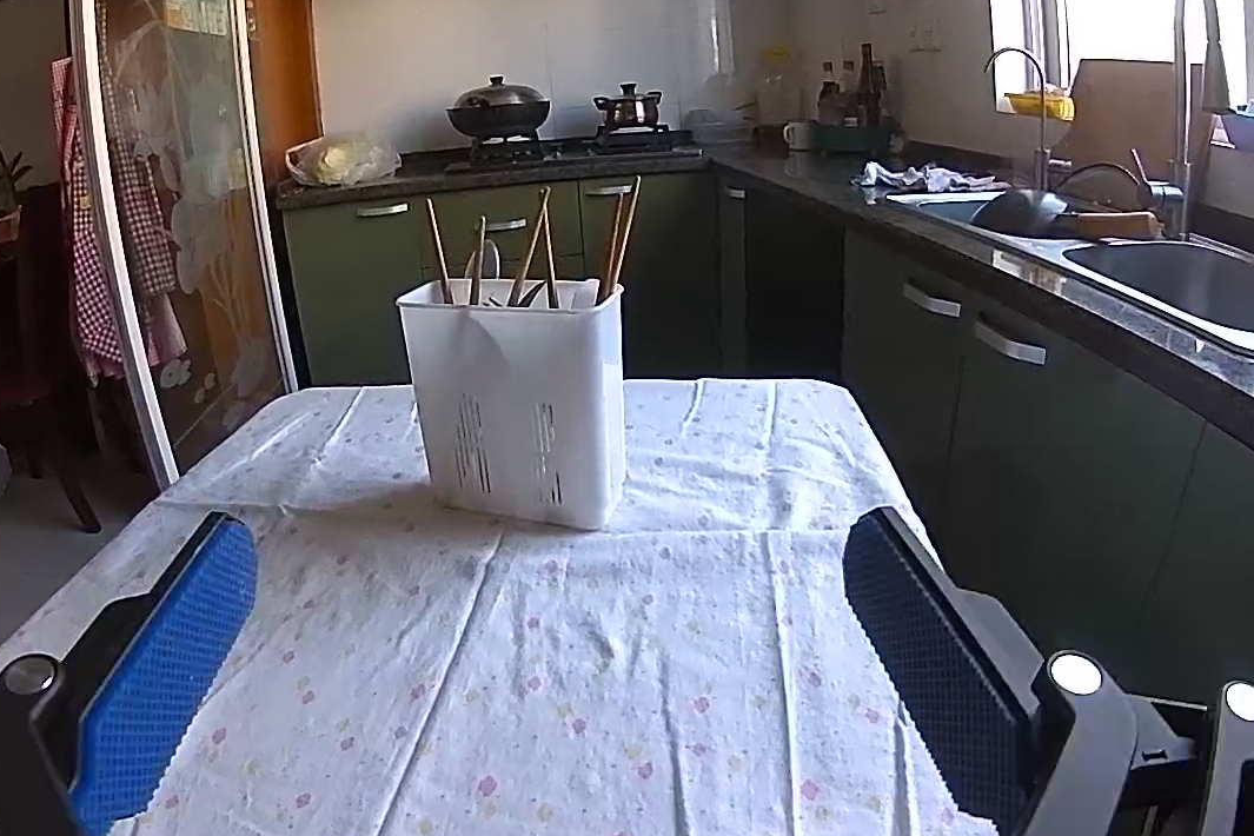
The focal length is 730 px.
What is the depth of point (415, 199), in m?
2.016
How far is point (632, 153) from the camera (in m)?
2.135
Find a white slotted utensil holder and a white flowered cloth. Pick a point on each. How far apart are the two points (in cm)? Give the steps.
White slotted utensil holder: pixel (513, 399), depth ≈ 46.0 cm
White flowered cloth: pixel (581, 711), depth ≈ 32.1 cm
Gap across the image ≈ 14.7 cm
Depth gap = 46.0 - 32.1 = 13.9 cm
Distance = sqrt(gap across the image^2 + depth gap^2) = sqrt(14.7^2 + 13.9^2) = 20.2 cm
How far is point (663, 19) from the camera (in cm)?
240.2
